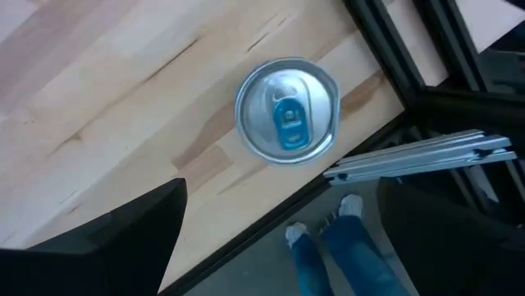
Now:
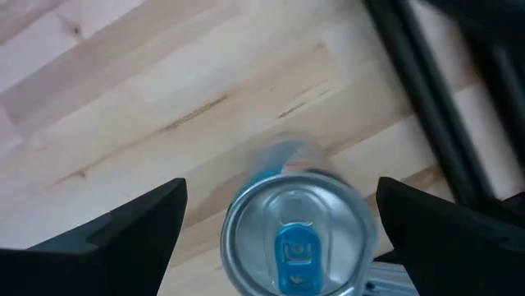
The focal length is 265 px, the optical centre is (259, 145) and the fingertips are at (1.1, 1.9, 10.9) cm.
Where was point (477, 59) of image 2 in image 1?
out of view
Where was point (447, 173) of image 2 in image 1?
[389, 74]
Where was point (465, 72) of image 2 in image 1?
out of view
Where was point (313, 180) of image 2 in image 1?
[290, 63]
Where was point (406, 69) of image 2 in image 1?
out of view
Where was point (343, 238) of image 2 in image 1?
[317, 100]
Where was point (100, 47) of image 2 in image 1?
[63, 7]
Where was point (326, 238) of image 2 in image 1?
[306, 104]
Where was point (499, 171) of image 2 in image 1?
[427, 66]
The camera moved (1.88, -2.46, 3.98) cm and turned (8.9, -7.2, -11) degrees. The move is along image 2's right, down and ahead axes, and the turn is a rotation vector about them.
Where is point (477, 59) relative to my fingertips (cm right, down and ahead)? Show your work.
Same point in image 1: out of view, so can't triangulate
Depth ≈ 20.0 cm
Right of the camera ≈ 16.8 cm
Down from the camera ≈ -6.6 cm
Offset = (right, down, depth) − fingertips = (16.8, -6.6, 20.0) − (1.1, 1.9, 10.9) = (15.7, -8.5, 9.1) cm
Between the fingers? no
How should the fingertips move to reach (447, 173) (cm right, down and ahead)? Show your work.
Same point in image 1: (389, 74)
Lens distortion: small
Without the rotation = (389, 74) rotated by (-8.9, 7.2, 11) degrees = (438, 143)
Disparity in y = 143 − 173 = -30 px
Pixels from centre = 143 − 145 = -2 px
Depth = (focal length × move down − pixels from centre × move ahead) / disparity = (265 × (-2.46) − (-2) × 3.98) / (-30) = (-651.9 − (-7.96)) / (-30) = -643.94 / (-30) = 21.5 cm
Right of the camera ≈ 15.5 cm
Down from the camera ≈ 2.2 cm
Offset = (right, down, depth) − fingertips = (15.5, 2.2, 21.5) − (1.1, 1.9, 10.9) = (14.4, 0.3, 10.6) cm
Between the fingers? no
